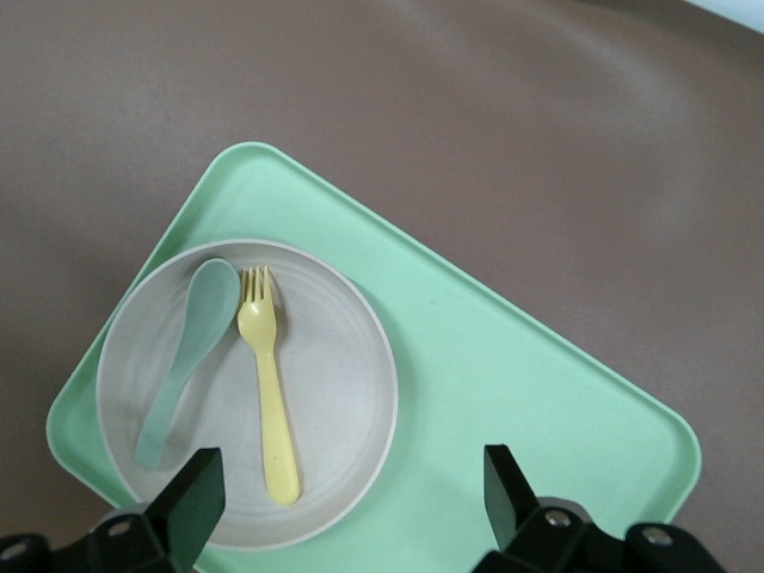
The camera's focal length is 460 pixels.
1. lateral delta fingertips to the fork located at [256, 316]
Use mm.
Left 71 millimeters
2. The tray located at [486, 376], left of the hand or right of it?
Right
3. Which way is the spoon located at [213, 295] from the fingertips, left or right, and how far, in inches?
Left 3.9 inches
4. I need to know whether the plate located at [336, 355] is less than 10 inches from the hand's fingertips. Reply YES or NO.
YES
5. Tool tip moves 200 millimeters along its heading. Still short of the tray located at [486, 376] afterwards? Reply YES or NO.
NO
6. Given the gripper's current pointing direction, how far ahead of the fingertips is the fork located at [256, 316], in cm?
About 14.0 centimeters
